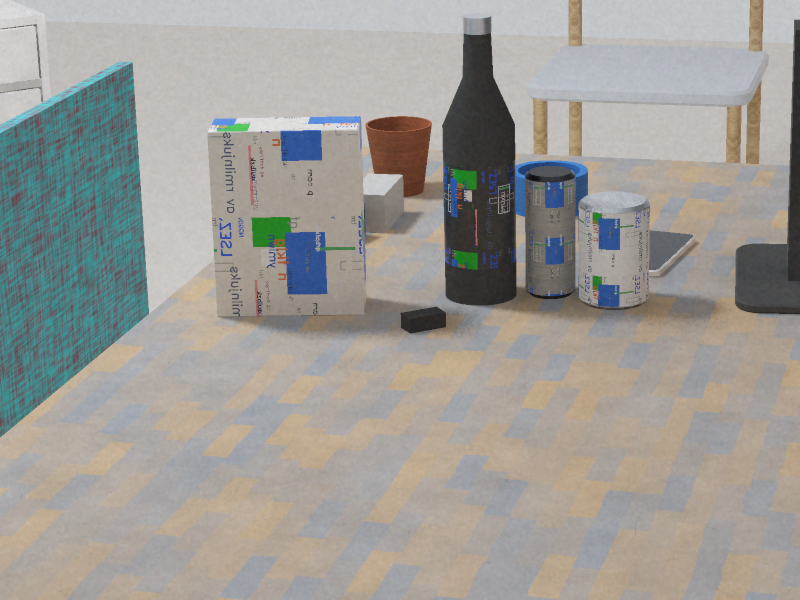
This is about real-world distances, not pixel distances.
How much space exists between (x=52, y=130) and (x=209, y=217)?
2293 millimetres

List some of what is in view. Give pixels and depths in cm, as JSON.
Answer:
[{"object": "block", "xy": [423, 320], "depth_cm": 218.2}]

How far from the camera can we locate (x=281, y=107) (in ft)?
20.04

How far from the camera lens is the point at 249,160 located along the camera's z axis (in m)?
2.19

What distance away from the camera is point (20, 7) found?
4208 millimetres

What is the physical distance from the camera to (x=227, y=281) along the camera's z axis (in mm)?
2233

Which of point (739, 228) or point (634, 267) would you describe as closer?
point (634, 267)

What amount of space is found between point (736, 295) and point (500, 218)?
25.9cm

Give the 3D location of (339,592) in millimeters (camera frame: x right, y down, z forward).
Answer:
(-46, 221, 1619)

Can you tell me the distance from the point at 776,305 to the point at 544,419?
1.247 ft

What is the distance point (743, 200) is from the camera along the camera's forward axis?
103.09 inches

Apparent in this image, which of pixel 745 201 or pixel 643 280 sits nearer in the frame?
pixel 643 280

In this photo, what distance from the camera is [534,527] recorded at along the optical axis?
172.2 centimetres

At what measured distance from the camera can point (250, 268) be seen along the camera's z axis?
2228mm

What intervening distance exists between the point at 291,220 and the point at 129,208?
0.85m

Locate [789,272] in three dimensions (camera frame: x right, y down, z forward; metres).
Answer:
(0.414, -0.029, 2.277)

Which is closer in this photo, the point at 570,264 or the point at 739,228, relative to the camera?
the point at 570,264

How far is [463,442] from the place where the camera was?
1.90m
